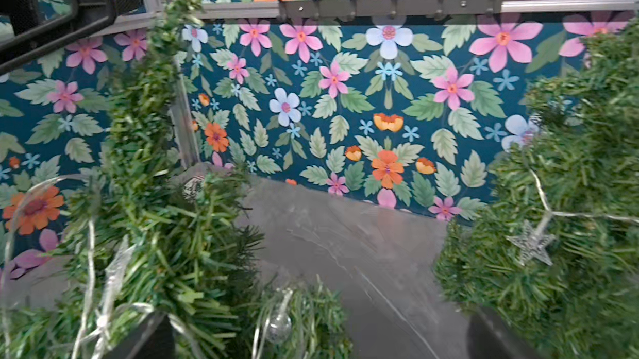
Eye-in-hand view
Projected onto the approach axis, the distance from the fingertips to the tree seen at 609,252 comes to 0.11 m.
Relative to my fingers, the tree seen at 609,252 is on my right.
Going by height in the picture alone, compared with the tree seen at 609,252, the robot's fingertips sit lower.
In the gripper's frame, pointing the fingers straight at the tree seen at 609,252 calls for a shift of 0.20 m right and 0.08 m down.
